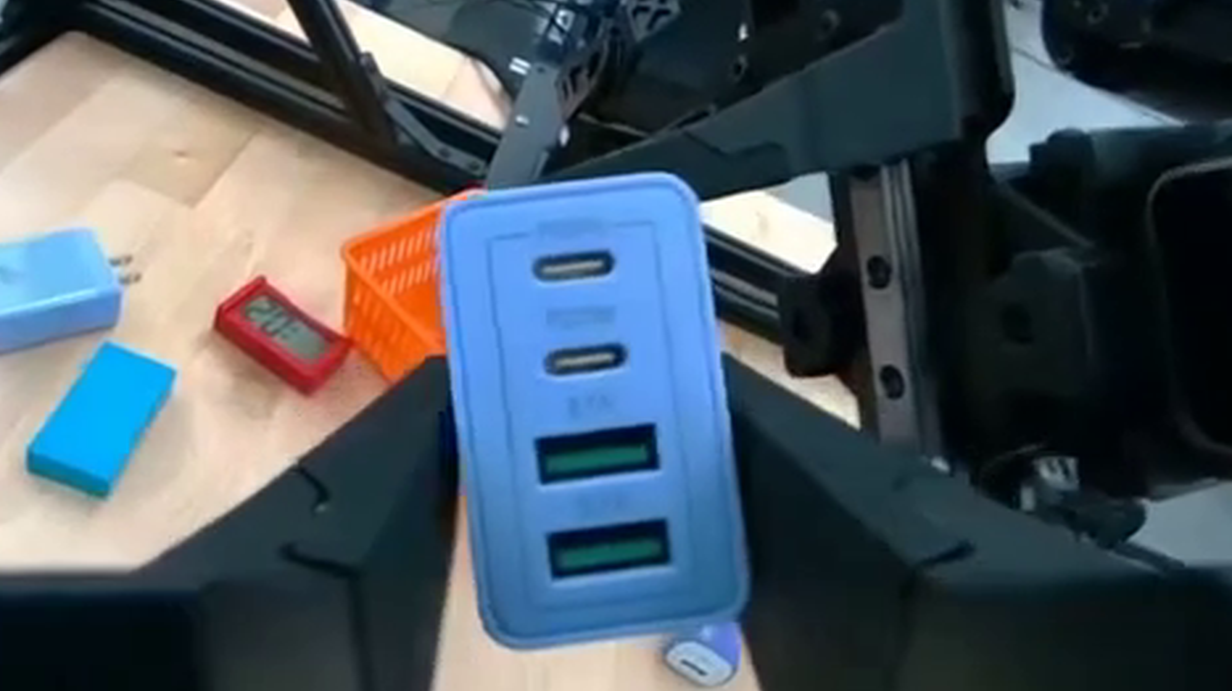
What is the maximum extent of the block near (91, 436) in meters?
Approx. 0.062 metres.

the block near (91, 436), width
Measure in meters.
Approx. 0.035 metres.

